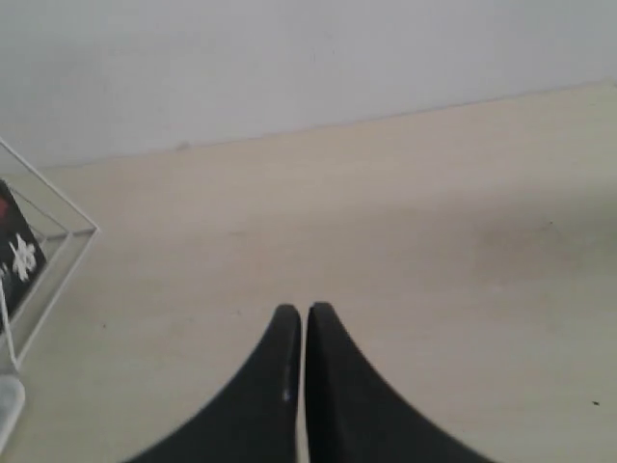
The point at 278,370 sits 84 millimetres from the camera.
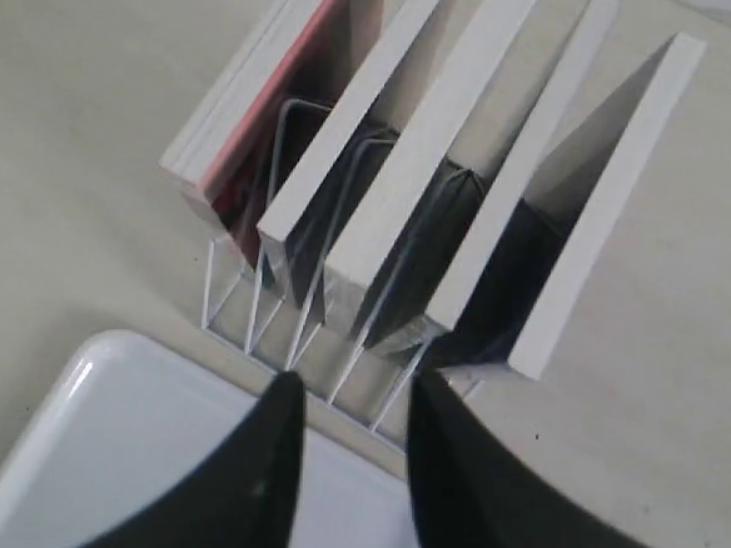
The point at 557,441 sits 396 millimetres from the camera.
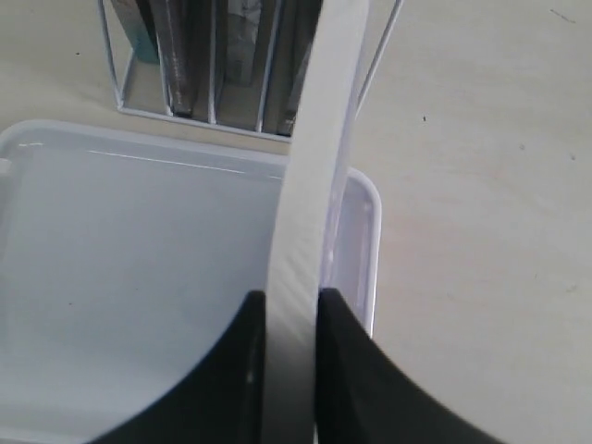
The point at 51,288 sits 292 millimetres from the camera.
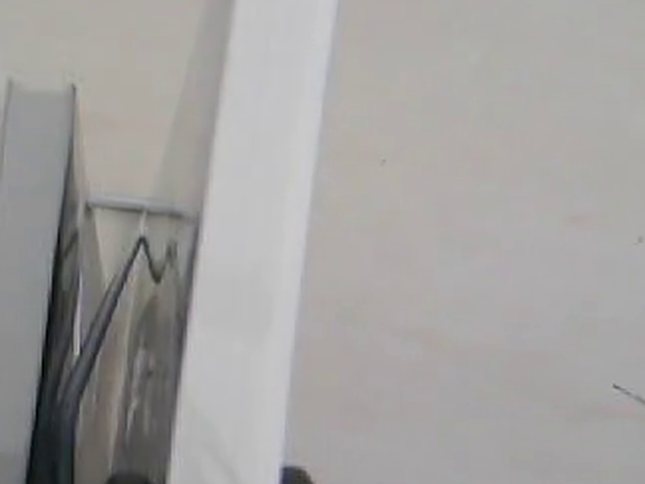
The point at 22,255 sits 156 millimetres from the camera.
